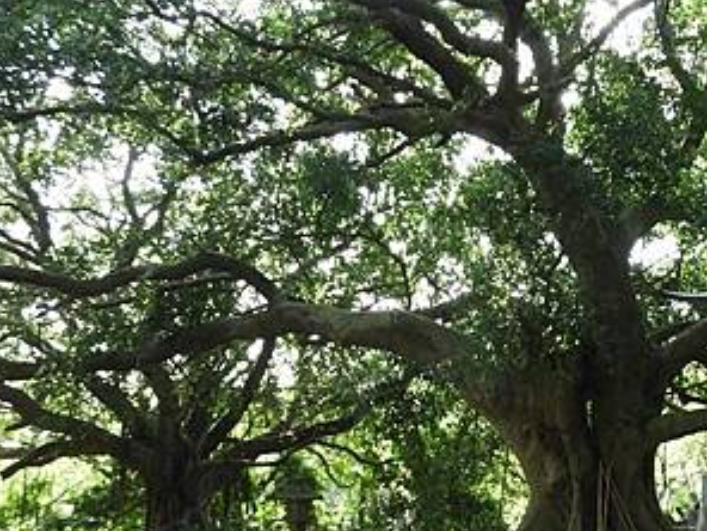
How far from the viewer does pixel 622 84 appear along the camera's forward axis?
820cm

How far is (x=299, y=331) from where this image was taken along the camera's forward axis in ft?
33.1

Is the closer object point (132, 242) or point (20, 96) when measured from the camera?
point (20, 96)

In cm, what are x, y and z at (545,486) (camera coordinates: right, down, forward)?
(196, 226, 890)

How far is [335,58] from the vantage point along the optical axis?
7.74m

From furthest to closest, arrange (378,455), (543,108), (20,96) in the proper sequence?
(378,455)
(543,108)
(20,96)

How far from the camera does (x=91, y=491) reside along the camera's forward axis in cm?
1467

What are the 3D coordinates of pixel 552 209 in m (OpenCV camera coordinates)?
(1.75, -0.49, 7.76)

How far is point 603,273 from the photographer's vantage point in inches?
317

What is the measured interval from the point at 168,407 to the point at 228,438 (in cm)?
132

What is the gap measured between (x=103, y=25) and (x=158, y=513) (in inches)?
315

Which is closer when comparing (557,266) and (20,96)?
(20,96)

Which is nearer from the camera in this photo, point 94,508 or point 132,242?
point 132,242

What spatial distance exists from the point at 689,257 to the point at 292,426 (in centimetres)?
658

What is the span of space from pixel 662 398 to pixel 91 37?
20.9 feet

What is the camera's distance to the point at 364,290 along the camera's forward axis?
1165cm

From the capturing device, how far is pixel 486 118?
776 centimetres

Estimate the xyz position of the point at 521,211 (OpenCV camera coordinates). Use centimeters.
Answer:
(161, -51, 844)

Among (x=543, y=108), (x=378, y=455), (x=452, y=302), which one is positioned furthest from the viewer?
(x=378, y=455)

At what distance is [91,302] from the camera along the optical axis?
9.57m

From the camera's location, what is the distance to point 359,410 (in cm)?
1211

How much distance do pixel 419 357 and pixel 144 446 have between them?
5605mm

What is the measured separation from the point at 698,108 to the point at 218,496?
9178 millimetres
